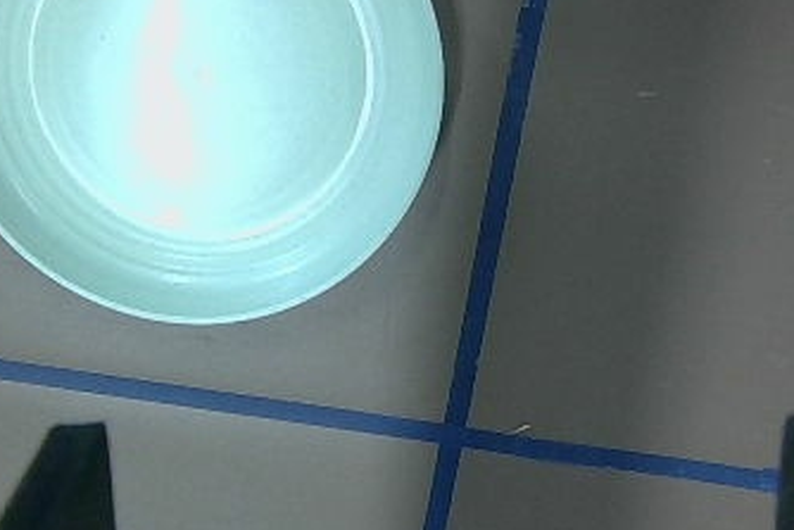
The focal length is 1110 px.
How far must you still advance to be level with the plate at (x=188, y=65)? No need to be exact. 29 centimetres
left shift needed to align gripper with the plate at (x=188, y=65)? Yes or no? yes
